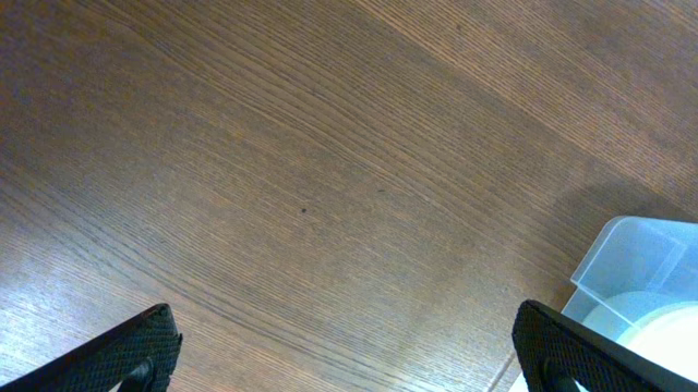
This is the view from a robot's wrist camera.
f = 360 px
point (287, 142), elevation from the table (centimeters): 0.0
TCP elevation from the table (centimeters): 19.2
